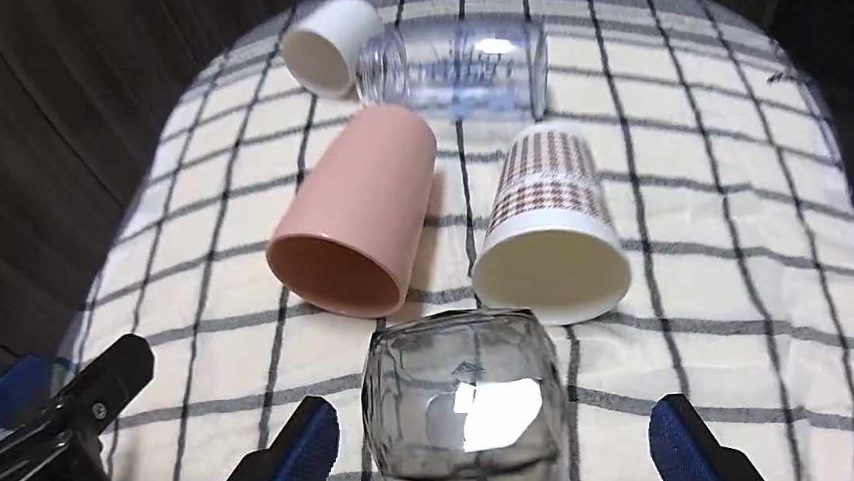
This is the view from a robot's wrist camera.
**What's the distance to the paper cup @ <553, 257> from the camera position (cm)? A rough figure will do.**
21 cm

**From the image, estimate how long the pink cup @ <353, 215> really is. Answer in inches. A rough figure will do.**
5 in

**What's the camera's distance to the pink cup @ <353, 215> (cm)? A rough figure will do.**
21 cm

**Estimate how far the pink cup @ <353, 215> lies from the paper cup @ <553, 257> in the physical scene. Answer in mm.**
93 mm

